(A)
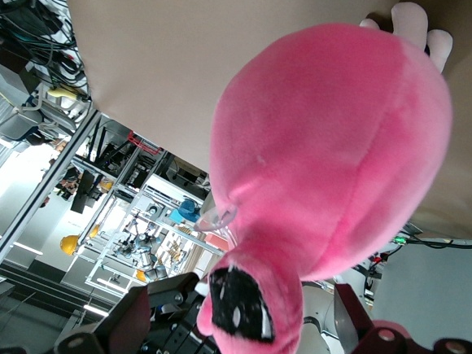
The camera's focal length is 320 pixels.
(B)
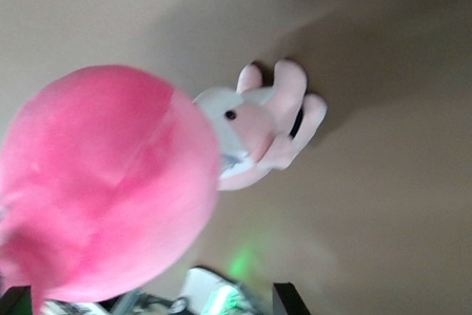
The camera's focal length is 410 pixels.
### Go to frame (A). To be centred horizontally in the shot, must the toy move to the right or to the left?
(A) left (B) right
(A) left

